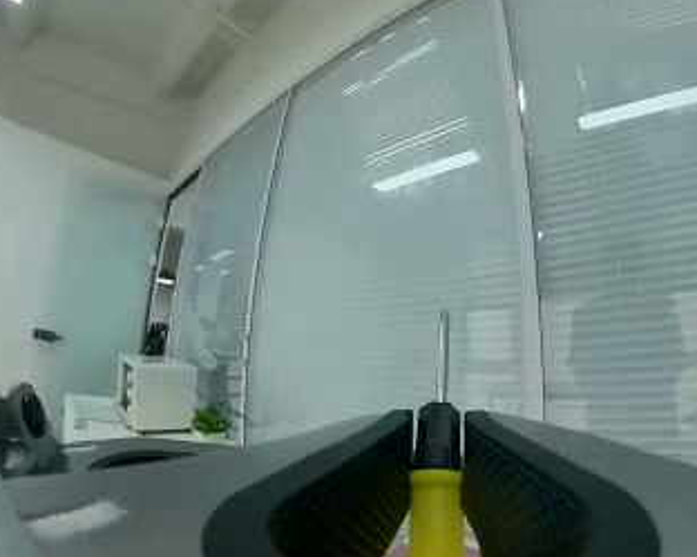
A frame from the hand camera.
(1) How far back from the spot at (660,133) is the spot at (336,287) along the optical axis? (Unit: centimetres)
Solution: 58.3 cm
(2) Determine whether the spot at (405,146) is positioned at a distance of less than 120 cm from the camera. True or false?
Solution: true
(3) Work out how far the spot at (191,291) is from the camera's viewpoint. (Unit: centimetres)
Solution: 195.7 cm
